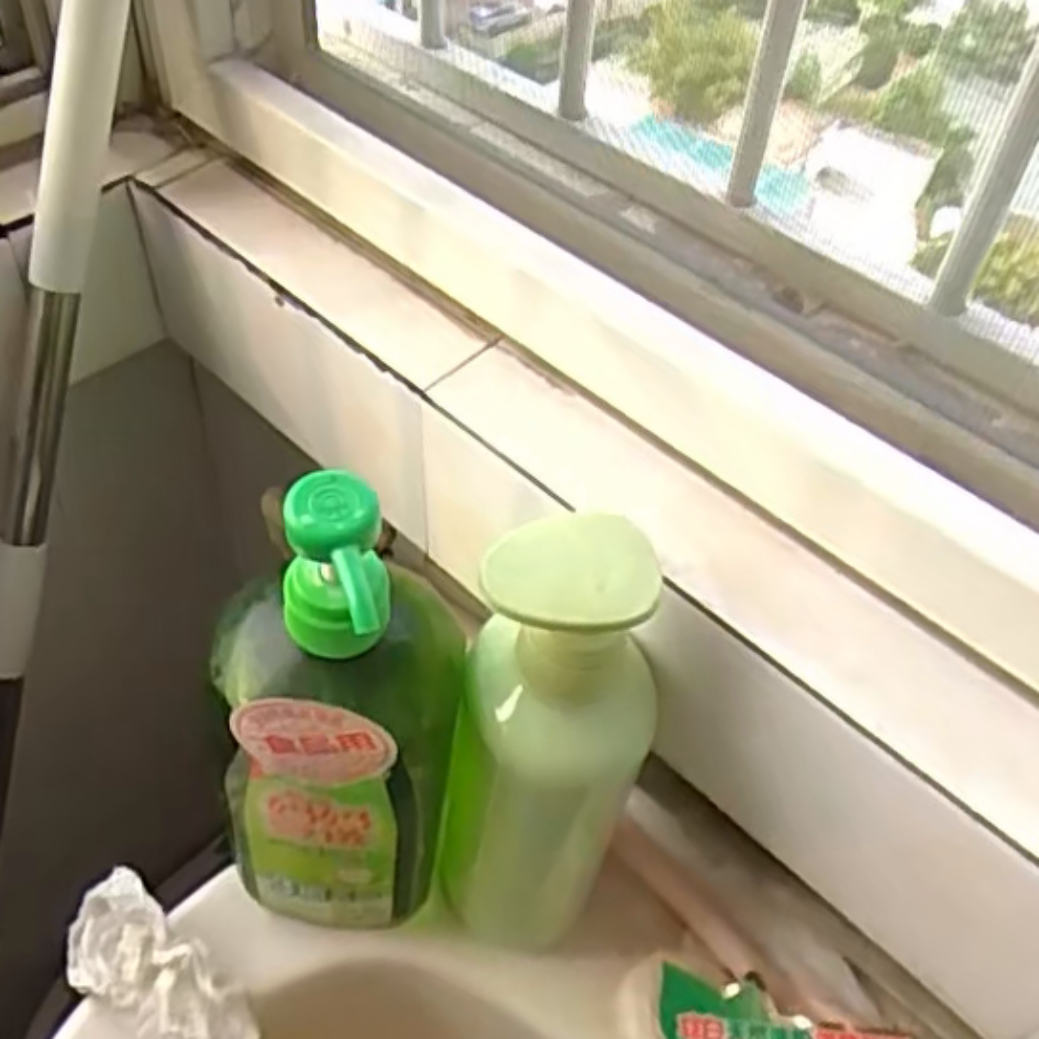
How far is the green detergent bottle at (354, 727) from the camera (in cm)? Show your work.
Edge pixels: (360, 477), (289, 917)
Physical span ≈ 17.5 cm
Span in the image = √((360 − 289)² + (917 − 477)²) = 446 px
Focal length ≈ 1080 px
Depth = focal length × physical span ÷ span in the image = 1080 × 17.5 ÷ 446 = 42.4 cm
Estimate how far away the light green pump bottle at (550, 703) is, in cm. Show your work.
Edge pixels: (594, 511), (522, 950)
Physical span ≈ 18.1 cm
Span in the image = √((594 − 522)² + (950 − 511)²) = 445 px
Depth = focal length × physical span ÷ span in the image = 1080 × 18.1 ÷ 445 = 43.9 cm
